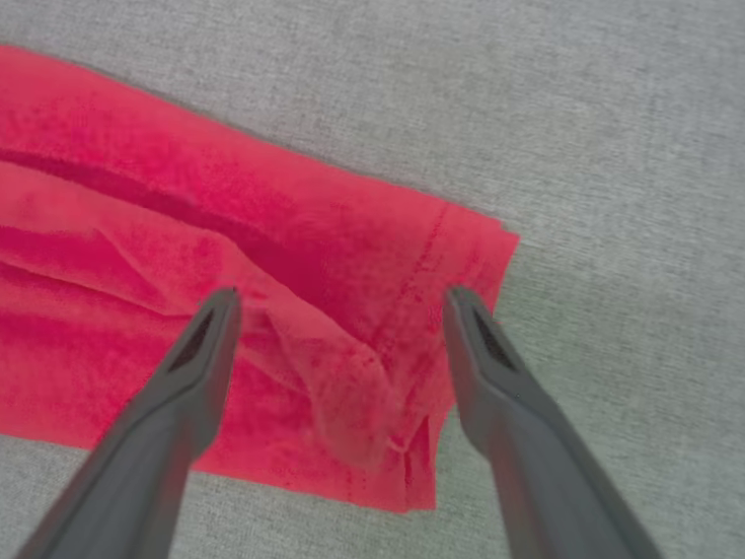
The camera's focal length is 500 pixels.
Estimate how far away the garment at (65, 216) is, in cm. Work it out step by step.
Physical size ≈ 12.4 cm
Opposite edges: (3, 432), (105, 77)
Size in the image = √((105 - 3)² + (432 - 77)²) = 369 px
Depth = focal length × physical size / size in the image = 500 × 12.4 / 369 = 16.8 cm
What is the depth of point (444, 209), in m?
0.158
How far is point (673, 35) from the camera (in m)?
0.178
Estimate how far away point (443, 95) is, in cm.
17.6
